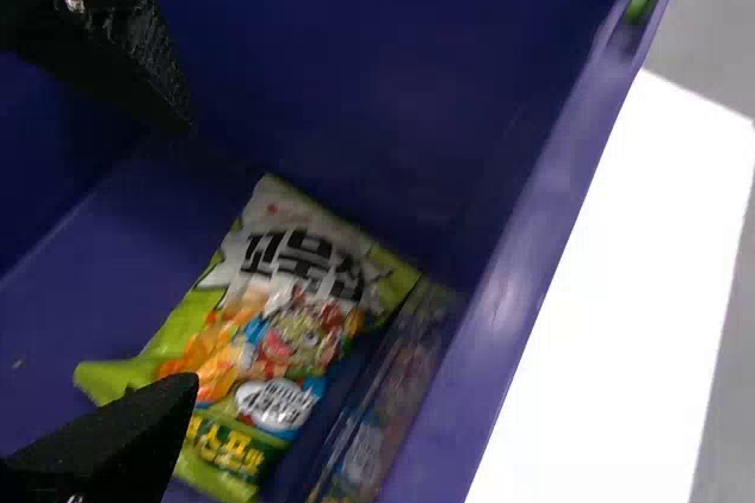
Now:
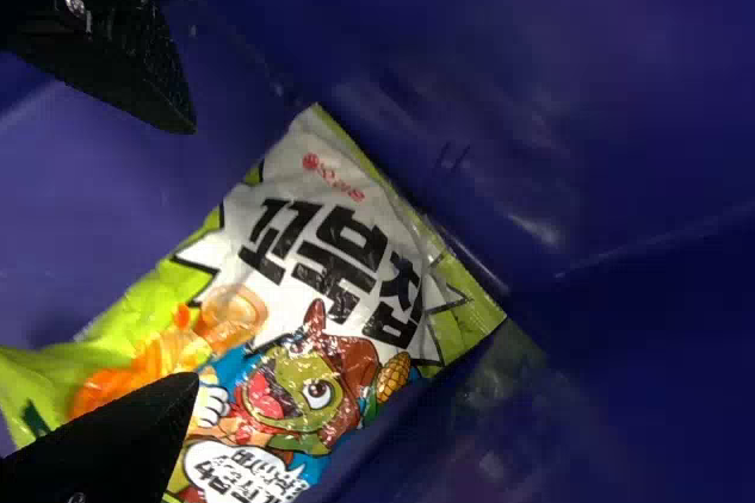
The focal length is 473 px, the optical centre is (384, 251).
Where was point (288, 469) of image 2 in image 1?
[302, 389]
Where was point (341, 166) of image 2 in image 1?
[293, 205]
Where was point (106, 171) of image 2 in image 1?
[134, 245]
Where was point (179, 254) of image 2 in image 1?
[198, 284]
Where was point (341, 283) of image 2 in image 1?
[310, 269]
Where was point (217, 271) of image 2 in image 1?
[228, 285]
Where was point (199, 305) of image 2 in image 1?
[221, 308]
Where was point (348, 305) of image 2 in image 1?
[317, 282]
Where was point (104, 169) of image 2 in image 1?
[132, 245]
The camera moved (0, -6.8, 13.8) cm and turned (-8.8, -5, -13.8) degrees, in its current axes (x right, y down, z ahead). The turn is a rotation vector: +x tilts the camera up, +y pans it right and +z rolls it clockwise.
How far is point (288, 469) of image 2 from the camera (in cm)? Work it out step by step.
Match in image 1: (302, 389)
Lens distortion: small
With the camera's turn undone = (302, 389) rotated by (8.8, 5, 13.8) degrees = (325, 295)
Parallax in y = 295 - 469 = -174 px
Pixels from centre = 295 - 251 = 44 px
Depth = (focal length * move down - pixels from centre * move ahead) / parallax = (473 * (-6.8) - 44 * 13.8) / (-174) = (-3216.4 - 607.2) / (-174) = -3823.6 / (-174) = 22.0 cm
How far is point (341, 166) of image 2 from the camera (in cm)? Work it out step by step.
Match in image 1: (293, 205)
Lens distortion: small
With the camera's turn undone = (293, 205) rotated by (8.8, 5, 13.8) degrees = (355, 116)
Parallax in y = 116 - 166 = -50 px
Pixels from centre = 116 - 251 = -135 px
Depth = (focal length * move down - pixels from centre * move ahead) / parallax = (473 * (-6.8) - (-135) * 13.8) / (-50) = (-3216.4 - (-1863)) / (-50) = -1353.4 / (-50) = 27.1 cm
